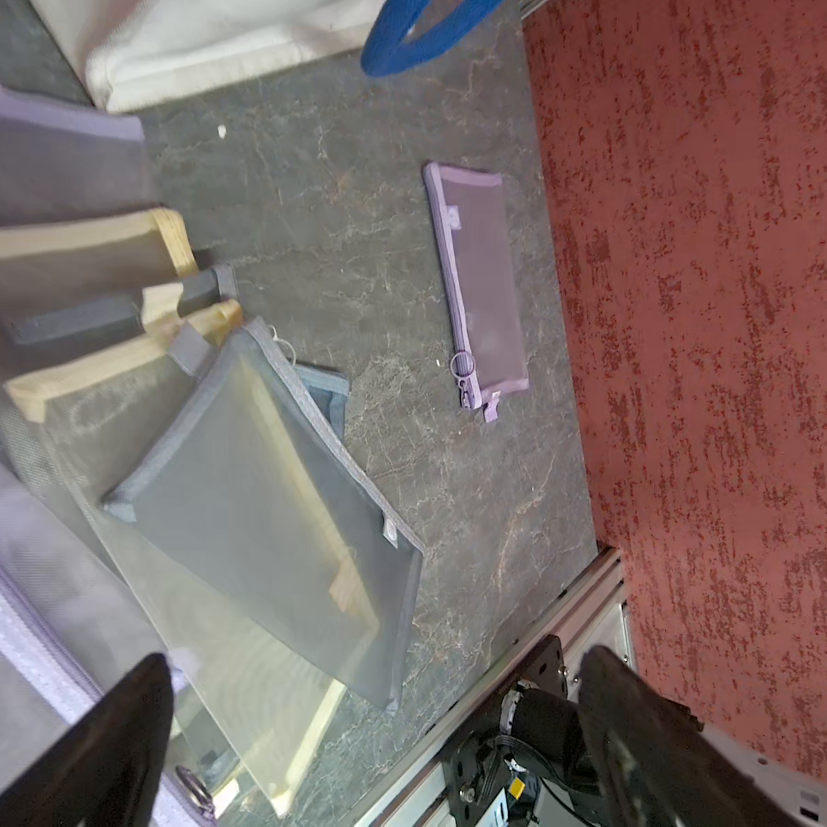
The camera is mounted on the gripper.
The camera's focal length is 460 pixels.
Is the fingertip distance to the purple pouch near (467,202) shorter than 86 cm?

yep

